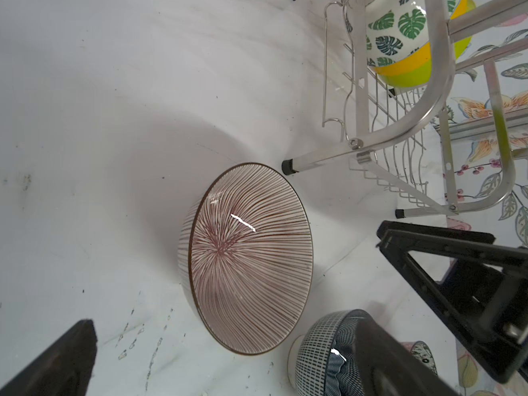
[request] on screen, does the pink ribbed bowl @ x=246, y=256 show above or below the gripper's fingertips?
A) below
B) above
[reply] B
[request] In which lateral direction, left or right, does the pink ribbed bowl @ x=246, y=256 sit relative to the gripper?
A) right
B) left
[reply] A
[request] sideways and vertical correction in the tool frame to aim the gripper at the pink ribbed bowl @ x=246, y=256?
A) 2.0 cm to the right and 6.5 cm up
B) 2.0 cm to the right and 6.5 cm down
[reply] B
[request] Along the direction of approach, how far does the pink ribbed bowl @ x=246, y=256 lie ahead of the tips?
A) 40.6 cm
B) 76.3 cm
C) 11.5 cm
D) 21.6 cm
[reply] C
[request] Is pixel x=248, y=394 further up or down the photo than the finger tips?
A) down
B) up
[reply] A
